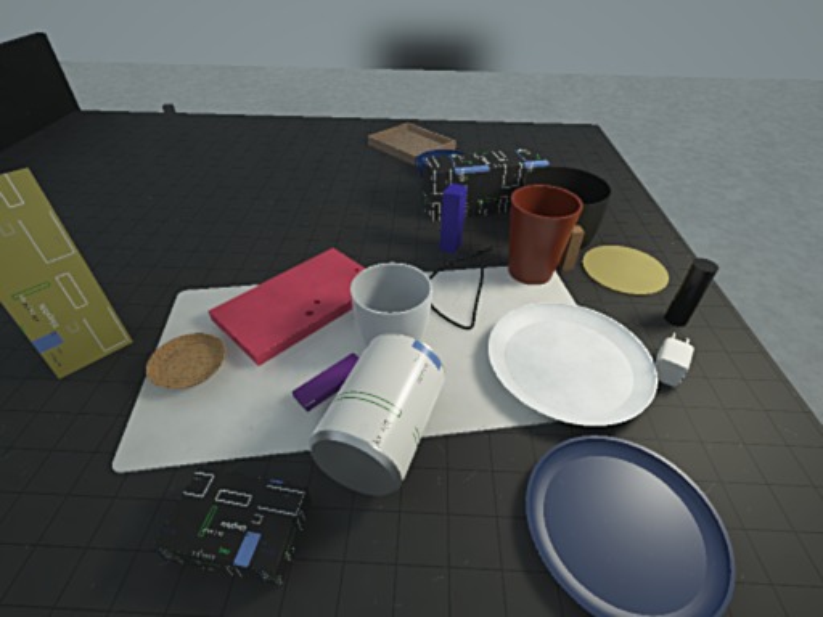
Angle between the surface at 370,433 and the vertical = 72°
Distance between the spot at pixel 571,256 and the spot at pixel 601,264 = 0.051 m
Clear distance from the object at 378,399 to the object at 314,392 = 0.015 m
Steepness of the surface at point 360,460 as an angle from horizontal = 90°
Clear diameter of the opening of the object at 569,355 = 0.156 m
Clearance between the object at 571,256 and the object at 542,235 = 0.008 m
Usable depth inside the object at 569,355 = 0.011 m
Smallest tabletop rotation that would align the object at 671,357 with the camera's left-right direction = 56°
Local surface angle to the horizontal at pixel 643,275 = 0°
